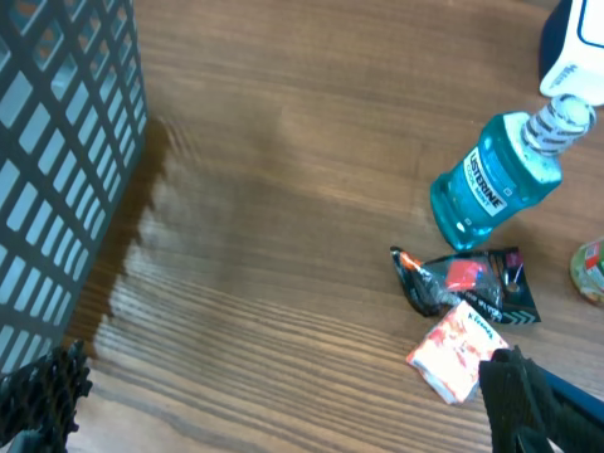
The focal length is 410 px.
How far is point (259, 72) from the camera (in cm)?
48.5
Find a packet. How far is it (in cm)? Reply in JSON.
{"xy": [476, 277], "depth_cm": 37.7}
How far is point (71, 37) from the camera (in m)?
0.23
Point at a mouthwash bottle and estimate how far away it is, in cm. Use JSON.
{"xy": [503, 178], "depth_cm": 31.7}
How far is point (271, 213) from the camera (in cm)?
41.4
